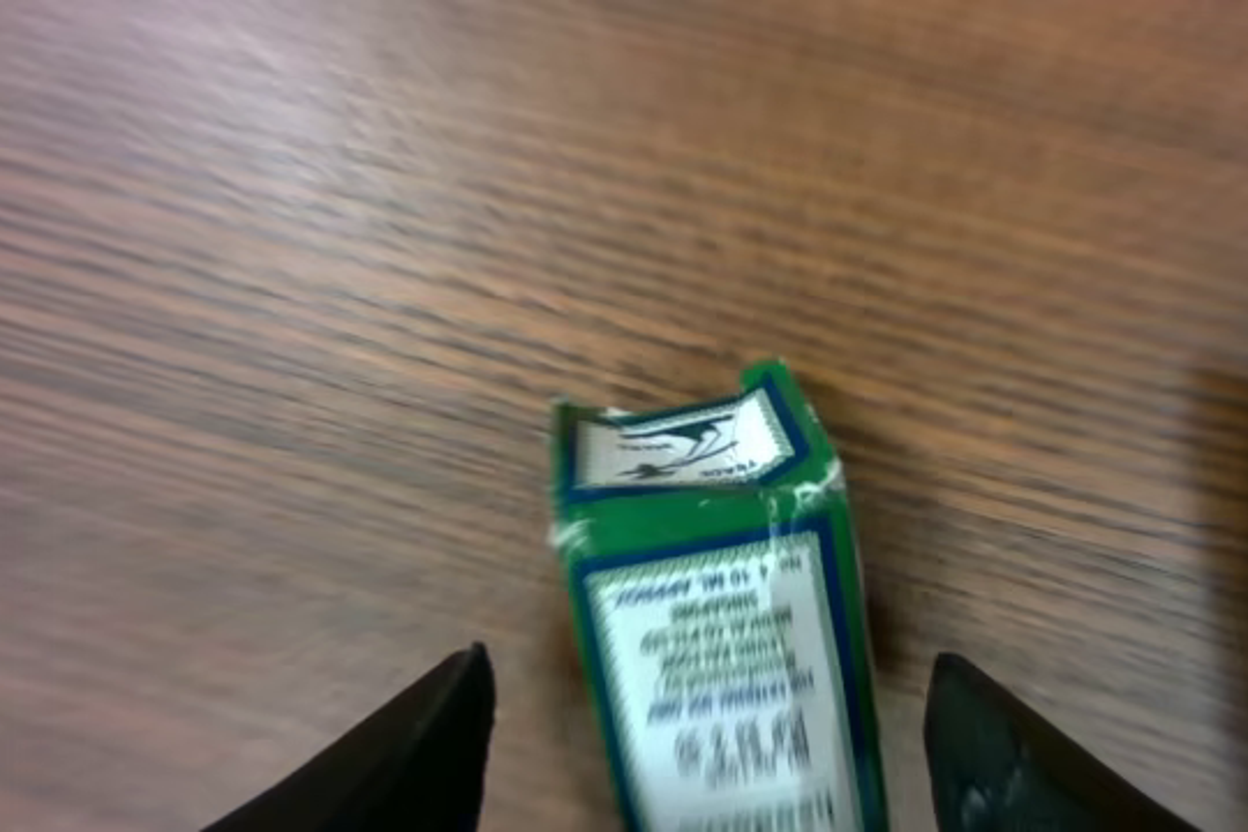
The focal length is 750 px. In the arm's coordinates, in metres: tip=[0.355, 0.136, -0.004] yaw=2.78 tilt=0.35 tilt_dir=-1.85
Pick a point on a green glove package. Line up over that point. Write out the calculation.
Green glove package: pixel (703, 539)
Spot straight below the gripper: (707, 689)
Gap right in the image ~ 0.000 m
Gap up in the image ~ 0.025 m
Image right, in the arm's axes = (cos(yaw), sin(yaw)) = (cos(2.78), sin(2.78)) = (-0.935, 0.354)
Image up, in the arm's axes = (-sin(yaw), cos(yaw)) = (-0.354, -0.935)
Move = gap right * image right + gap up * image up = 0.000 * (-0.935, 0.354) + 0.025 * (-0.354, -0.935) = (-0.009, -0.023) m
Goal = tip + move = (0.355, 0.136) + (-0.009, -0.023) = (0.346, 0.113) m
Distance to move = sqrt((-0.009)**2 + (-0.023)**2) = 0.025 m
Already lined up (within 0.02 m)? 0.025 >= 0.02, so no
